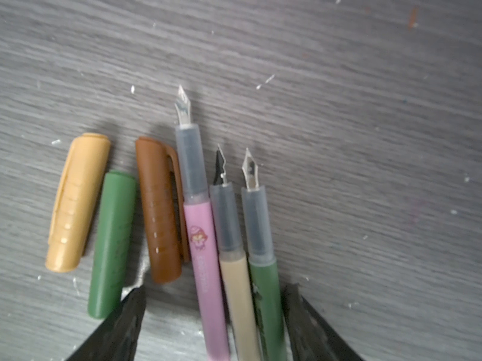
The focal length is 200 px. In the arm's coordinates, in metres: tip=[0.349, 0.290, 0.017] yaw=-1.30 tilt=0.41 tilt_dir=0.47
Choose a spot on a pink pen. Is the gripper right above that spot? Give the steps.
Pink pen: pixel (190, 153)
Spot straight below the gripper: (214, 298)
Offset right in the picture ≈ -0.010 m
Offset up in the picture ≈ 0.063 m
Picture right, in the arm's axes = (cos(yaw), sin(yaw)) = (cos(-1.30), sin(-1.30)) = (0.267, -0.964)
Picture up, in the arm's axes = (-sin(yaw), cos(yaw)) = (0.964, 0.267)
Move = offset right × picture right + offset up × picture up = -0.010 × (0.267, -0.964) + 0.063 × (0.964, 0.267) = (0.058, 0.026) m
New position = tip + move = (0.349, 0.290) + (0.058, 0.026) = (0.407, 0.316) m
Length of the move = √(0.058² + 0.026²) = 0.064 m
Lined up (within 0.02 m)? 0.064 ≥ 0.02, so no
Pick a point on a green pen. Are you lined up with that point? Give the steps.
Green pen: pixel (256, 220)
Spot straight below the gripper: (214, 298)
Offset right in the picture ≈ 0.018 m
Offset up in the picture ≈ 0.035 m
Picture right, in the arm's axes = (cos(yaw), sin(yaw)) = (cos(-1.30), sin(-1.30)) = (0.267, -0.964)
Picture up, in the arm's axes = (-sin(yaw), cos(yaw)) = (0.964, 0.267)
Move = offset right × picture right + offset up × picture up = 0.018 × (0.267, -0.964) + 0.035 × (0.964, 0.267) = (0.039, -0.008) m
New position = tip + move = (0.349, 0.290) + (0.039, -0.008) = (0.388, 0.282) m
Length of the move = √(0.039² + (-0.008)²) = 0.040 m
Lined up (within 0.02 m)? 0.040 ≥ 0.02, so no
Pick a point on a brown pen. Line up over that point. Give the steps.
Brown pen: pixel (168, 251)
Spot straight below the gripper: (214, 298)
Offset right in the picture ≈ -0.020 m
Offset up in the picture ≈ 0.023 m
Picture right, in the arm's axes = (cos(yaw), sin(yaw)) = (cos(-1.30), sin(-1.30)) = (0.267, -0.964)
Picture up, in the arm's axes = (-sin(yaw), cos(yaw)) = (0.964, 0.267)
Move = offset right × picture right + offset up × picture up = -0.020 × (0.267, -0.964) + 0.023 × (0.964, 0.267) = (0.017, 0.025) m
New position = tip + move = (0.349, 0.290) + (0.017, 0.025) = (0.366, 0.315) m
Length of the move = √(0.017² + 0.025²) = 0.030 m
Lined up to begin with (within 0.02 m)? 0.030 ≥ 0.02, so no
